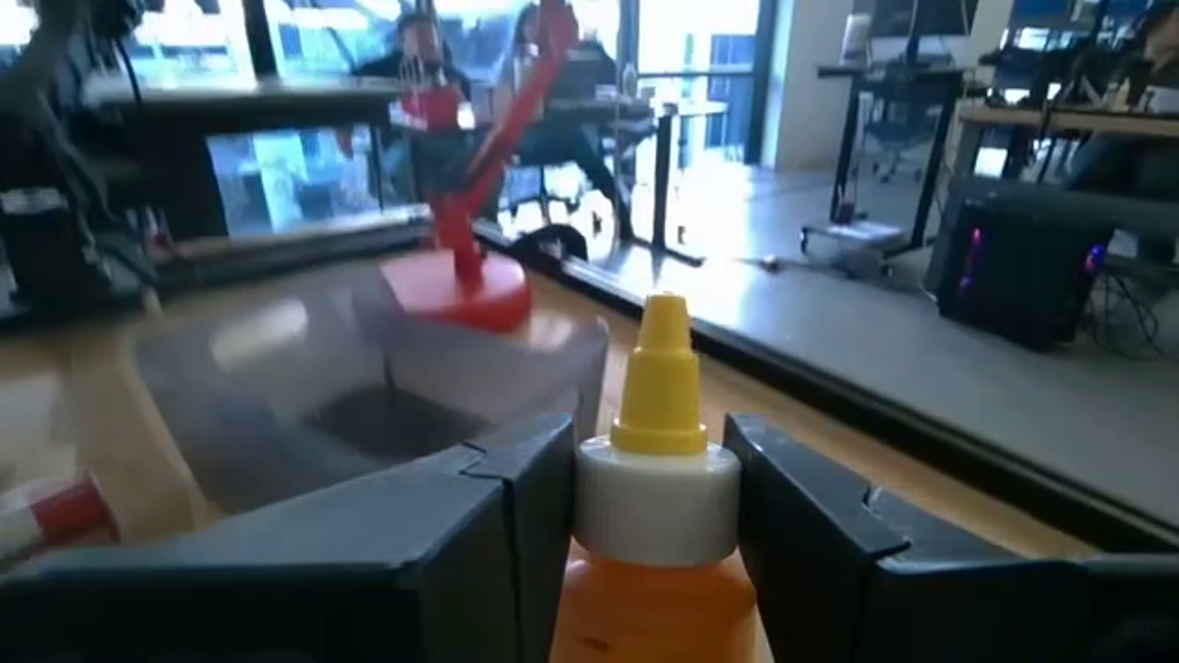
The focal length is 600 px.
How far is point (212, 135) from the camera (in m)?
0.81
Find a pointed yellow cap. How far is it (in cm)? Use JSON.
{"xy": [656, 430], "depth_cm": 9.0}
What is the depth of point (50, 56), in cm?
47.3
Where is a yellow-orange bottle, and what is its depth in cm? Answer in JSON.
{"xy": [656, 595], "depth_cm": 8.6}
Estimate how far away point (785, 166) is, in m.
4.86
